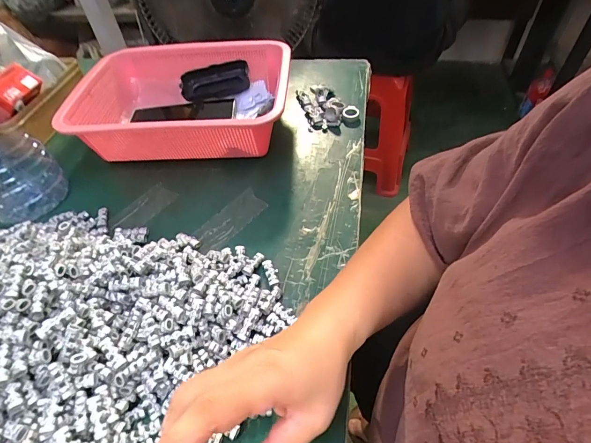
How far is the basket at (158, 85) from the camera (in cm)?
53.0
